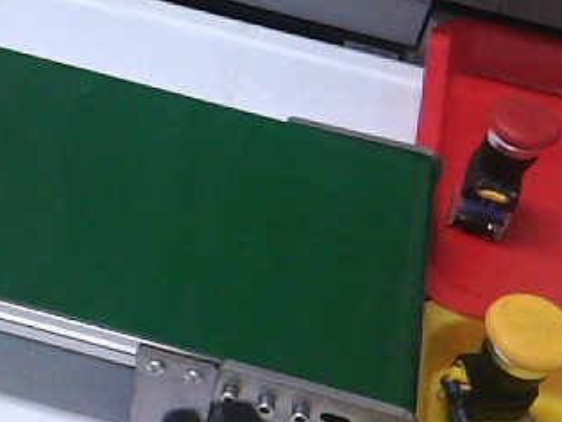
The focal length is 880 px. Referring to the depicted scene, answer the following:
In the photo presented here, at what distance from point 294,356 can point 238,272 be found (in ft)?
0.153

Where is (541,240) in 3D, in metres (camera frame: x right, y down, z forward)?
(0.147, 0.017, 0.517)

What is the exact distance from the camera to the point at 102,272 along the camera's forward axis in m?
0.361

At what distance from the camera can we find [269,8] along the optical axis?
615 millimetres

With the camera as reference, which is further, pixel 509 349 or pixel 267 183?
pixel 267 183

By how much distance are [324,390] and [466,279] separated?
0.558ft

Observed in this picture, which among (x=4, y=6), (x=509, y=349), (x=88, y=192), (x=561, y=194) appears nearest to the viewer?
(x=509, y=349)

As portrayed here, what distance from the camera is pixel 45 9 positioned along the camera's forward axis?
0.589 m

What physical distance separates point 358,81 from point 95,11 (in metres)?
0.184

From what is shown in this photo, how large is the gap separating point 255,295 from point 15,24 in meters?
0.307

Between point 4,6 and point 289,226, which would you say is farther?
point 4,6

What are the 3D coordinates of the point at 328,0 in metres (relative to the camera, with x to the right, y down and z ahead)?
(0.031, -0.141, 0.602)

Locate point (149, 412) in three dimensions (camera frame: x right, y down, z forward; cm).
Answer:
(-5.6, 8.6, 37.3)

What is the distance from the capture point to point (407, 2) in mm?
596

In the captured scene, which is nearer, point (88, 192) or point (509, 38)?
point (88, 192)

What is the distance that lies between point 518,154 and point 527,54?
0.153 m

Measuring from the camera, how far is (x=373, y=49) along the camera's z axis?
0.621m

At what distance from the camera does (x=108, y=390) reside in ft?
1.300

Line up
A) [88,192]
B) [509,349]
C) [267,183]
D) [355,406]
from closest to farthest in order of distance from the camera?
1. [355,406]
2. [509,349]
3. [88,192]
4. [267,183]

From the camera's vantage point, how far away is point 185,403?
36.2 cm

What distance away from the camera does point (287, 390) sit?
342mm

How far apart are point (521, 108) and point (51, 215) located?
0.247 m

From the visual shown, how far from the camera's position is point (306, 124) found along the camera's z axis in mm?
448
